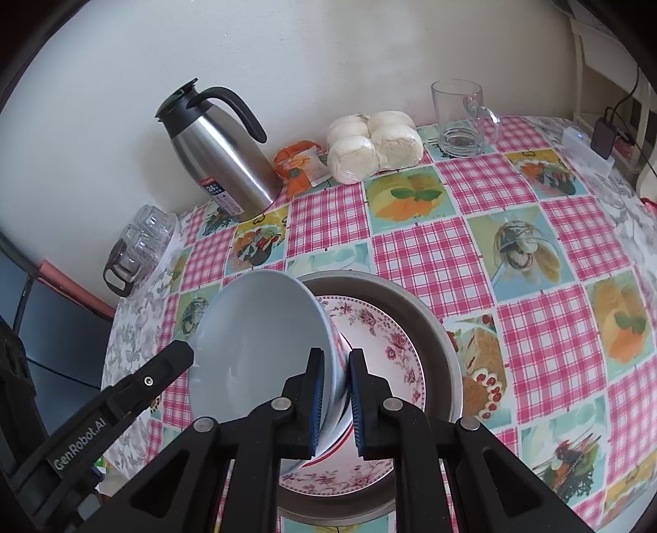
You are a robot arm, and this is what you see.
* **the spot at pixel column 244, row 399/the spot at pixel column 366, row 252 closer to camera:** the spot at pixel column 244, row 399
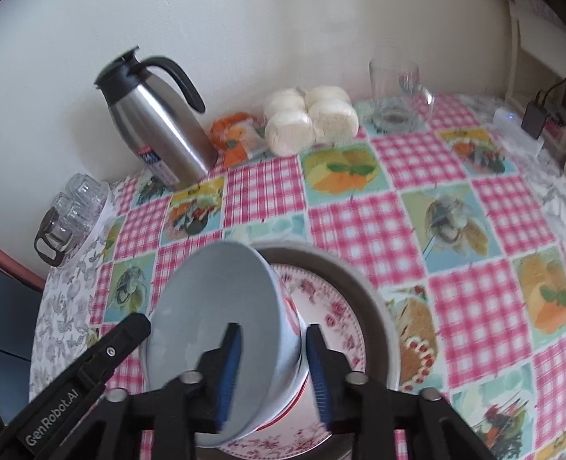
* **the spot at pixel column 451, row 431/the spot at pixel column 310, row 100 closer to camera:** the spot at pixel column 451, row 431
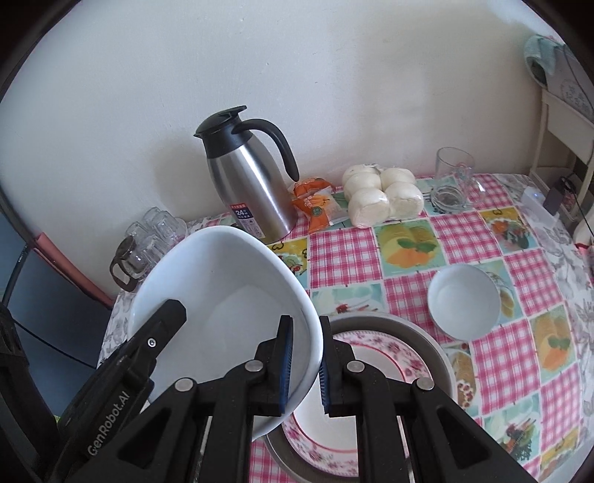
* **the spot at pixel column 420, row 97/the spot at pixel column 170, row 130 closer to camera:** the spot at pixel column 420, row 97
